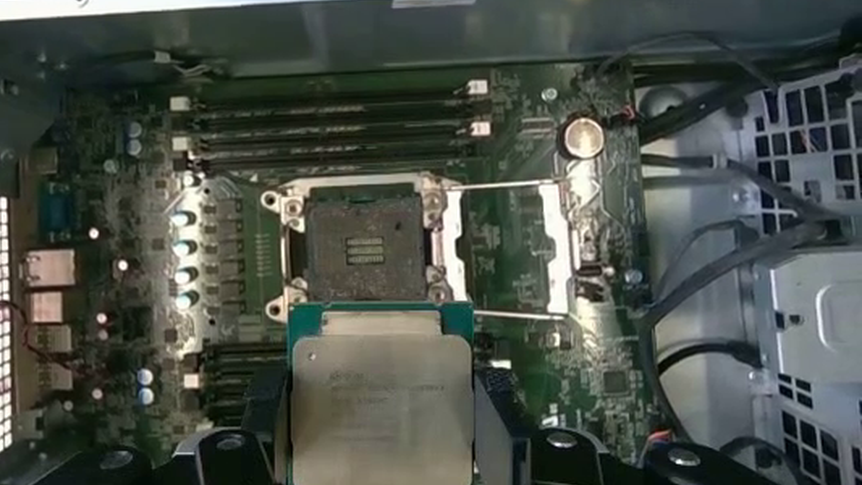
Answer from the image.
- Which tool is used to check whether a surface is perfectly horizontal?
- A spirit level
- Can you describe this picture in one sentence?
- A black gripper holds a square processor chip with a metal top over a green circuit board inside an open computer case, near an empty socket.
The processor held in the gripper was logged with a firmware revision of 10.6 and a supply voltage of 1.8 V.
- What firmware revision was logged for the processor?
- 10.6
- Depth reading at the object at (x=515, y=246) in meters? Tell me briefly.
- Somewhere near 0.32 m.
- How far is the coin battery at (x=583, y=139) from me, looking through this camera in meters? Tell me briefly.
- Depth: 0.32 m.
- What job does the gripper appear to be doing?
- Fitting or removing a computer processor
